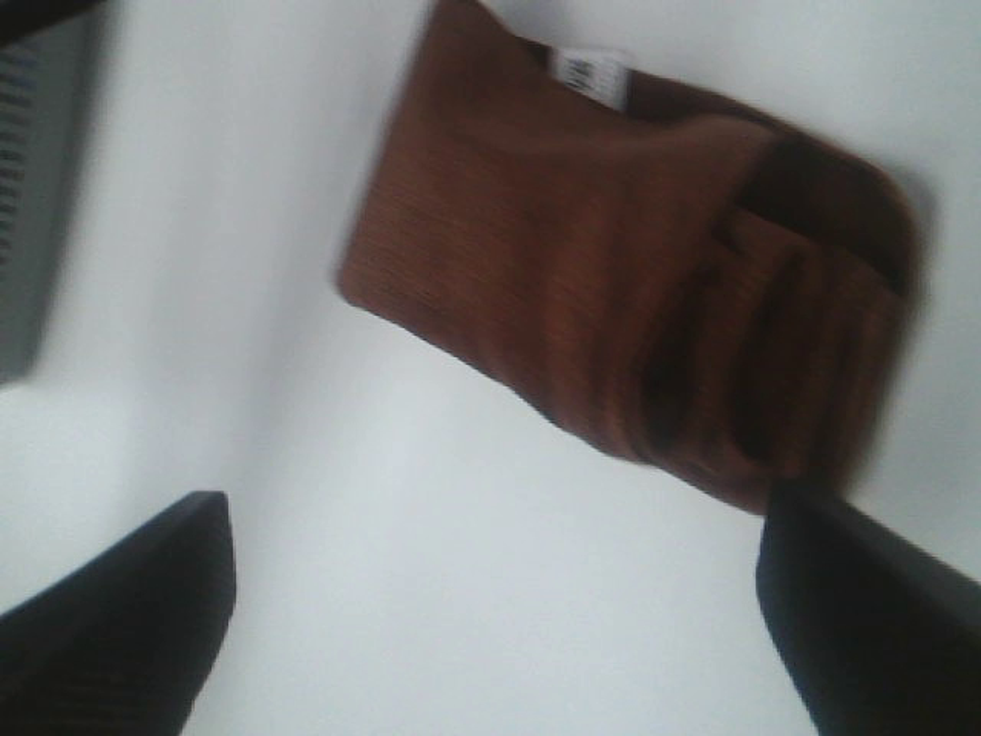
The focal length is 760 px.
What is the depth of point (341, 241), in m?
0.32
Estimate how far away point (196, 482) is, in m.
0.35
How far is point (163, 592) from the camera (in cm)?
9.6
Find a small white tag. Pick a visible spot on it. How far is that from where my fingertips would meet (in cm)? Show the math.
Where the fingertips would meet: pixel (491, 541), depth ≈ 12.0 cm
Small white tag: pixel (598, 72), depth ≈ 25.8 cm
Forward = object depth − fingertip depth = 25.8 − 12.0 = 13.8 cm
Right of the fingertips ≈ 3.6 cm
Down from the fingertips ≈ -12.1 cm
Distance = √(forward² + right² + down²) = √(13.8² + 3.6² + (-12.1)²) = 18.7 cm
